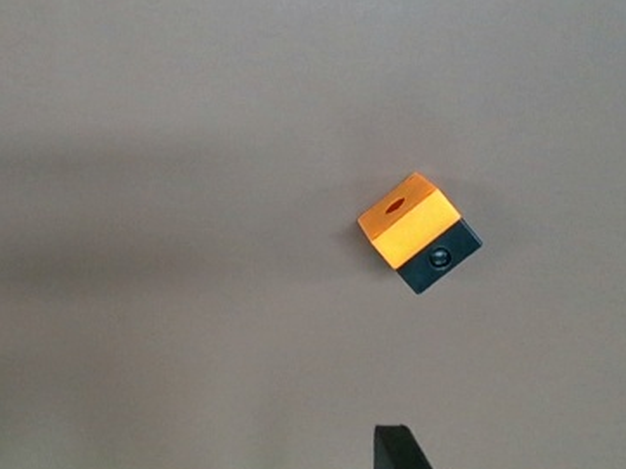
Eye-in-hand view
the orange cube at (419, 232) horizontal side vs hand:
right
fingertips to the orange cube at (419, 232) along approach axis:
16in
